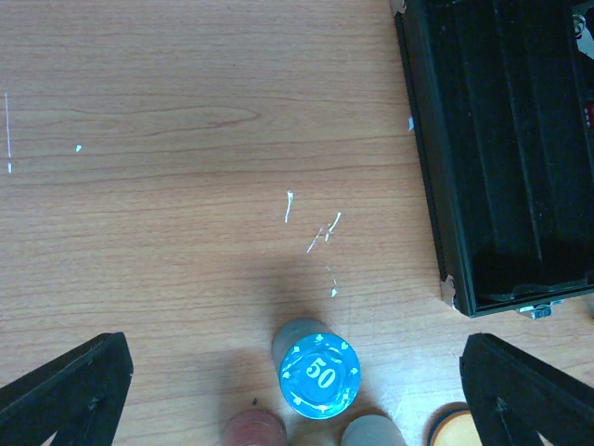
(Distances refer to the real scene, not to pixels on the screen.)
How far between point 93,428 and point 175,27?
0.719ft

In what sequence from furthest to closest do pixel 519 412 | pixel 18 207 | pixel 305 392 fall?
pixel 18 207, pixel 305 392, pixel 519 412

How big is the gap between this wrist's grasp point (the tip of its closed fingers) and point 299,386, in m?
0.078

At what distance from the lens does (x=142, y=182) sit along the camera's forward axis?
0.216 metres

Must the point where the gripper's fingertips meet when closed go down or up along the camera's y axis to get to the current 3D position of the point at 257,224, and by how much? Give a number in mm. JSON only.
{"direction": "up", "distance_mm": 35}

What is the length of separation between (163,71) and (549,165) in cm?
24.9

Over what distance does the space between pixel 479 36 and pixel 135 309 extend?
0.271 m

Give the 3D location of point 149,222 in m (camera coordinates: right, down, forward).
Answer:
(-0.086, -0.001, 0.216)

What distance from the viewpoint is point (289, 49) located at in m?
0.226

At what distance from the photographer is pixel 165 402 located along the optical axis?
0.703ft

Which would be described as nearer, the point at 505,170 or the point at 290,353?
the point at 290,353

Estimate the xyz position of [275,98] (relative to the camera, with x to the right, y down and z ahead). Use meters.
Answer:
(-0.011, -0.079, 0.224)

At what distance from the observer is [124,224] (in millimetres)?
215

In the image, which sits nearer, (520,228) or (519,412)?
(519,412)

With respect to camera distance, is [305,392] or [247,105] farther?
[247,105]

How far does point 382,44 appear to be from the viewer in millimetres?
231

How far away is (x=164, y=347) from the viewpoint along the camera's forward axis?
0.215 metres

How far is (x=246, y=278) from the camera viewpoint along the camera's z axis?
22.0 centimetres

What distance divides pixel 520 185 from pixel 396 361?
0.441 ft

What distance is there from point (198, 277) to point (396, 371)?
5.37 inches

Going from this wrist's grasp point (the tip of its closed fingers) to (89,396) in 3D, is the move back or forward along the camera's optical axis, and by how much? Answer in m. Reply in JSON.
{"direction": "back", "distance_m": 0.018}

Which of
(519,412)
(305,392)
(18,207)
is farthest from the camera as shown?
(18,207)

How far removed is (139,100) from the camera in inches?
8.56

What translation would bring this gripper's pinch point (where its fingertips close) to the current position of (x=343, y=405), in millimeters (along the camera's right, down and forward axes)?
(22, 49, 71)

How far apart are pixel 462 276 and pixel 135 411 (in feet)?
0.671

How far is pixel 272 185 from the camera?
22.3 cm

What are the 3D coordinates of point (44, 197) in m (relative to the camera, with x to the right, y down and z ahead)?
(-0.147, -0.016, 0.211)
